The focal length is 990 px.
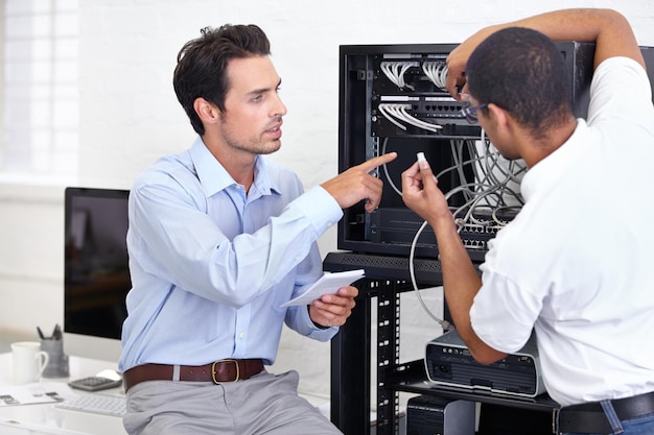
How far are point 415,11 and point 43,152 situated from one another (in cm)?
227

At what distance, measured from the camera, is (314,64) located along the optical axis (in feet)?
8.88

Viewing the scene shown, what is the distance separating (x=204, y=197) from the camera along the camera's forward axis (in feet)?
6.61

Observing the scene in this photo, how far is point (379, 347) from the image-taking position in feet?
6.85

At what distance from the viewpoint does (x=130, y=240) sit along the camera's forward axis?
6.77 ft

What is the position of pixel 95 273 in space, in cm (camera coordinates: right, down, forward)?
(-64, 16, 273)

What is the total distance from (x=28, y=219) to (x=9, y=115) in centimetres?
58

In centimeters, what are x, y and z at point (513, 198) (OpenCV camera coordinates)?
(38, -4, 204)

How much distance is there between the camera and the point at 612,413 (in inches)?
59.9

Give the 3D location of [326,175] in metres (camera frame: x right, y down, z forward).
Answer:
(0.00, -0.12, 2.73)

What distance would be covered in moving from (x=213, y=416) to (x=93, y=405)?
29.5 inches

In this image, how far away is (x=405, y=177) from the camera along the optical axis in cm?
177

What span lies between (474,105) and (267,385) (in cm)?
80

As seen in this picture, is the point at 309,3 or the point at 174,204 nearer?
the point at 174,204

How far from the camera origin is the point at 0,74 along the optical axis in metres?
4.31

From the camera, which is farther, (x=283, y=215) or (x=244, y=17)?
(x=244, y=17)

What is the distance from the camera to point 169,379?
199 cm

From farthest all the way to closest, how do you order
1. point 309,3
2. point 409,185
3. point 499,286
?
point 309,3, point 409,185, point 499,286

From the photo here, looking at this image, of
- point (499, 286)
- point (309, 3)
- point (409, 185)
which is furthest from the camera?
point (309, 3)

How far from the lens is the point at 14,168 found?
14.2 ft

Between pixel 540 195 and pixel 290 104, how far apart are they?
1.38 meters

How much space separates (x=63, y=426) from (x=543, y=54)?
153cm

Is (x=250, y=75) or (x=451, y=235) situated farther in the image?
(x=250, y=75)
